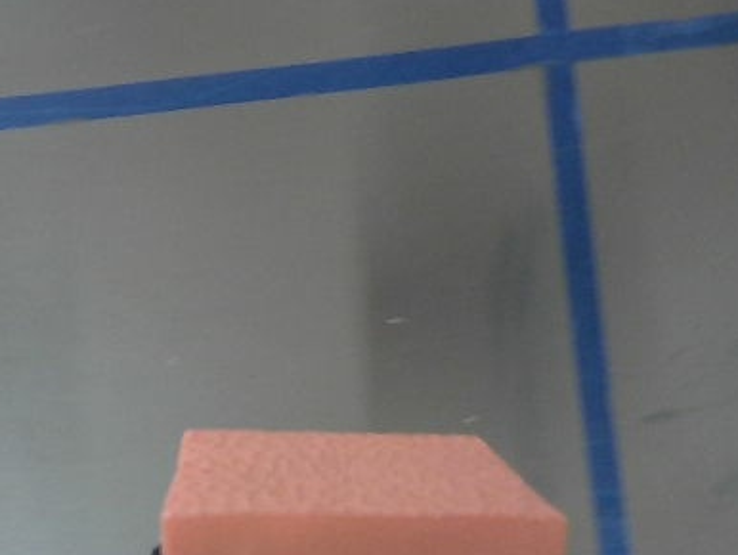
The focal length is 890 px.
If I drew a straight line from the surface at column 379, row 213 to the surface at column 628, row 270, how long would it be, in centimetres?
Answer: Roughly 8.0 cm
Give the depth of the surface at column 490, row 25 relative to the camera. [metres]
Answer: Roughly 0.281 m
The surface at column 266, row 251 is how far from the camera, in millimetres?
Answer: Roughly 277 mm
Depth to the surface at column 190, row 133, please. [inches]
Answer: Roughly 10.8 in
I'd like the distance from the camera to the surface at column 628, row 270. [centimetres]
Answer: Roughly 28.9 cm
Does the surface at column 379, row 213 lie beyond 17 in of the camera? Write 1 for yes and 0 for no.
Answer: 0
